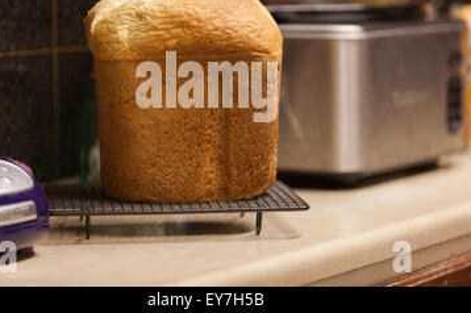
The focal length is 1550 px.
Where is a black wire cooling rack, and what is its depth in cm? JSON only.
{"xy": [116, 207], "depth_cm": 115.1}
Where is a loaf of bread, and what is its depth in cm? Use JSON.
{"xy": [169, 125], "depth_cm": 116.7}
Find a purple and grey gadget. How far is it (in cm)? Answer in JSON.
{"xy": [5, 205], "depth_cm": 107.5}
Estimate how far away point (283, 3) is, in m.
1.368
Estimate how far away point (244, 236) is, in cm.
115.8
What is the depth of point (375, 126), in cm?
133.7
